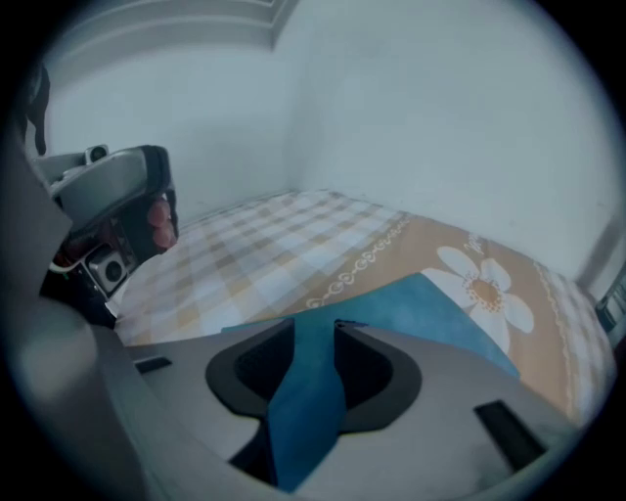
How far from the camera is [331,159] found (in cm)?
43.5

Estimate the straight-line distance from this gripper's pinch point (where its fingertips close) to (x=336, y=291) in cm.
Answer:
5.5

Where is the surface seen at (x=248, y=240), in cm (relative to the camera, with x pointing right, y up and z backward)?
(-11.7, 1.4, -25.3)

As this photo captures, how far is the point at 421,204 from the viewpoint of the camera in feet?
0.980

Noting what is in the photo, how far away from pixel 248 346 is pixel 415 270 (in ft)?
0.614

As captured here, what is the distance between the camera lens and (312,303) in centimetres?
14.0

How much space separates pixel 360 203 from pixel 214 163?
56.4 cm

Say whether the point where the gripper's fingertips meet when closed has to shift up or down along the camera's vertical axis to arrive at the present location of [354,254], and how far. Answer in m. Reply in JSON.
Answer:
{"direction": "up", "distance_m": 0.043}

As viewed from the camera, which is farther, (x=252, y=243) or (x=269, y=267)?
(x=252, y=243)

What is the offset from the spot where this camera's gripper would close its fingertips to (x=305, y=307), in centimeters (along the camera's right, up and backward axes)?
(-0.1, -0.5, -3.0)

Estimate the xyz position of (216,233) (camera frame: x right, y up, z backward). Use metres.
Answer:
(-0.215, 0.032, -0.292)

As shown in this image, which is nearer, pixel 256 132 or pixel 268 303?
pixel 268 303

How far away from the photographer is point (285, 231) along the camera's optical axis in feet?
0.882

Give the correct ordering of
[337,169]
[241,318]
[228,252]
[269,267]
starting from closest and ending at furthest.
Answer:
1. [241,318]
2. [269,267]
3. [228,252]
4. [337,169]

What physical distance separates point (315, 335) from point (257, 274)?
0.353ft

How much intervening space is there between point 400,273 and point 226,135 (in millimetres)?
720

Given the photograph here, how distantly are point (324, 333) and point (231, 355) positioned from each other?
3.06 inches

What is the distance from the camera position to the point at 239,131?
1.550 ft

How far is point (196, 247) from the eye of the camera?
253 mm

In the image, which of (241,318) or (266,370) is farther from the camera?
(241,318)

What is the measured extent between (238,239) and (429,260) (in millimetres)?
315

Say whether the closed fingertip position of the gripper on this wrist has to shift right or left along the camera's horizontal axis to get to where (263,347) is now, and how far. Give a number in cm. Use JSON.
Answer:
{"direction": "left", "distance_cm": 2.0}

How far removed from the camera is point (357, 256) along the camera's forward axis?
0.194 meters

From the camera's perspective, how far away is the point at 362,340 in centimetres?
7.2

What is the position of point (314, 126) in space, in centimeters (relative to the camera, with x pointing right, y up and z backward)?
(0.1, 41.1, -42.0)

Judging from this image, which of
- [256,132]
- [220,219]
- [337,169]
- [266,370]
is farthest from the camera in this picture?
[256,132]

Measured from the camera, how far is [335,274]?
6.72 inches
